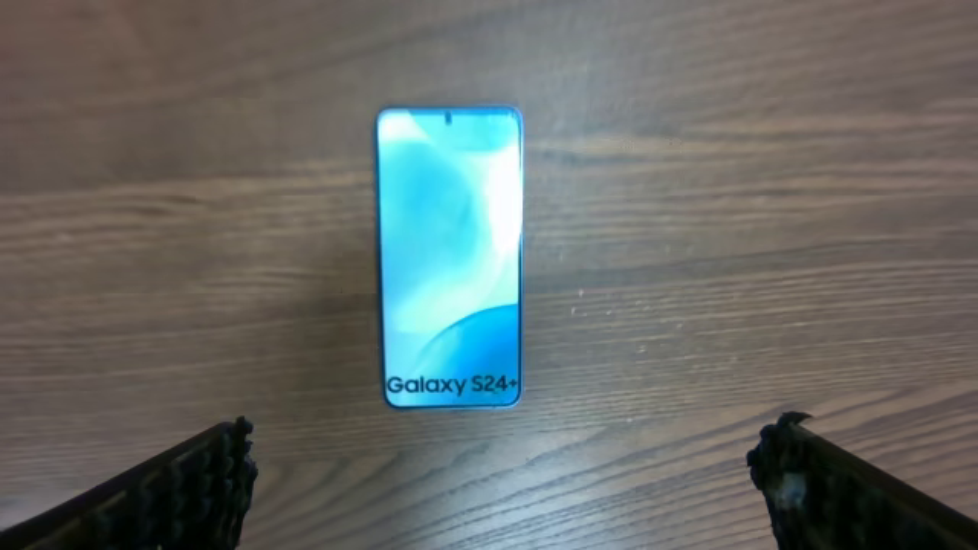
Describe the move, relative to the hand, that would put the fingertips at the phone near <450, 147>. A rough figure will do.
Answer: left: 2 cm; up: 2 cm; forward: 19 cm
